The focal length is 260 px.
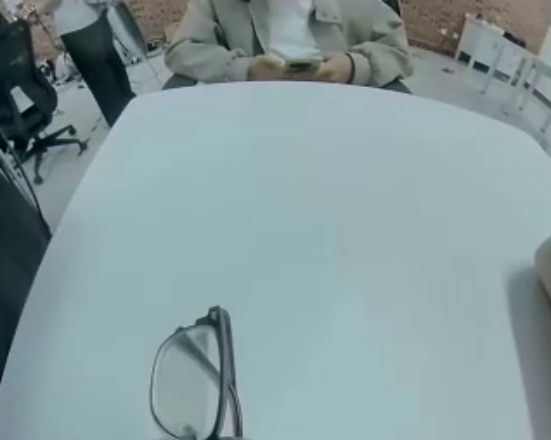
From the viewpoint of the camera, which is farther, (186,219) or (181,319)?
(186,219)

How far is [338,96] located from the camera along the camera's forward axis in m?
0.34

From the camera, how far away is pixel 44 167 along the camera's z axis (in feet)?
5.46

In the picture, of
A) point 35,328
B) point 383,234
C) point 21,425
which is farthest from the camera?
point 383,234

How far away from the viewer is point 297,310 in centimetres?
14.0

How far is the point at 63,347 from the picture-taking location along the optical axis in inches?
4.21

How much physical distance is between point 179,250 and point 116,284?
0.152 feet

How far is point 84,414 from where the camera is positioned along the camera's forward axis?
0.08 m

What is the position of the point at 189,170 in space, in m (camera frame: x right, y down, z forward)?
(-0.069, -0.044, 0.220)

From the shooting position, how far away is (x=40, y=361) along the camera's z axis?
9.8 cm

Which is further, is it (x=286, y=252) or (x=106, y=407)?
(x=286, y=252)

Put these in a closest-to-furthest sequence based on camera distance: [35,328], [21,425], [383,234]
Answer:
[21,425]
[35,328]
[383,234]

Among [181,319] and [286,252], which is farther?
[286,252]

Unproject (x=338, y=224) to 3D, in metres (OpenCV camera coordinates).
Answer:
(0.043, 0.002, 0.189)

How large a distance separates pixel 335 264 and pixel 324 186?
7.3 cm

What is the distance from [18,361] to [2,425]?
0.140 feet

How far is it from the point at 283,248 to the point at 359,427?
11.0cm

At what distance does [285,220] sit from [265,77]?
0.62 meters

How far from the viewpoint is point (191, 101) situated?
1.047 feet

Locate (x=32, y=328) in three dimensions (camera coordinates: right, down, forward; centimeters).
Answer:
(-15.5, 5.8, 11.1)

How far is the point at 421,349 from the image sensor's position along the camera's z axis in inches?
5.22

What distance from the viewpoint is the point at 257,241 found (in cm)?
17.1

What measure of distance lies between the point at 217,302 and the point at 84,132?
2.57 metres
